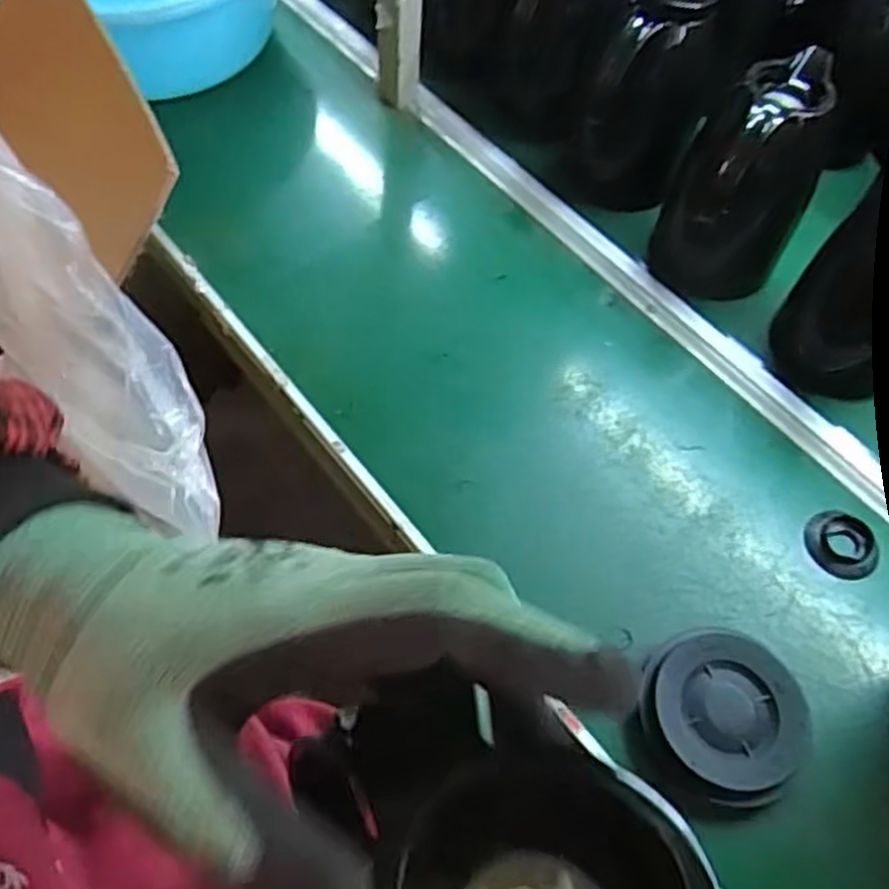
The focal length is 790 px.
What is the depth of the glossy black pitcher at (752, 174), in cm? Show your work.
Endpoints: (813, 45), (686, 298)
True span ≈ 26.9 cm
Span in the image = √((813 − 686)² + (298 − 45)²) = 283 px
Distance from the camera = focal length × true span / span in the image = 790 × 26.9 / 283 = 75.1 cm
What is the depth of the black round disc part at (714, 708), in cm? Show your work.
Endpoints: (724, 630), (724, 807)
True span ≈ 12.8 cm
Span in the image = 807 − 630 = 177 px
Distance from the camera = focal length × true span / span in the image = 790 × 12.8 / 177 = 57.1 cm
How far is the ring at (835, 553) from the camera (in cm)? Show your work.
Endpoints: (804, 545), (878, 545)
True span ≈ 6.2 cm
Span in the image = 878 − 804 = 74 px
Distance from the camera = focal length × true span / span in the image = 790 × 6.2 / 74 = 66.2 cm
